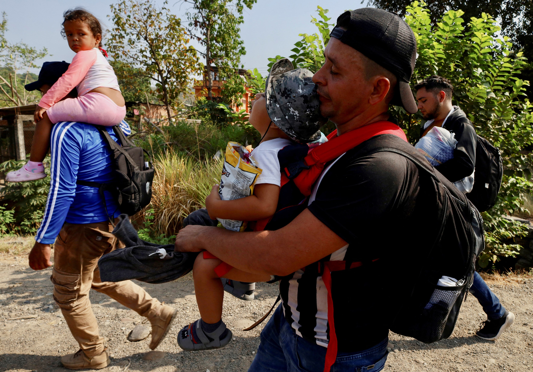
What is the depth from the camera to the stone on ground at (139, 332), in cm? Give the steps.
Edges: (129, 333), (149, 333)
Physical size across the line of sight ≈ 19.5 cm
Size in the image = 149 - 129 = 20 px
Focal length ≈ 340 px
Depth = focal length * physical size / size in the image = 340 * 19.5 / 20 = 331.5 cm
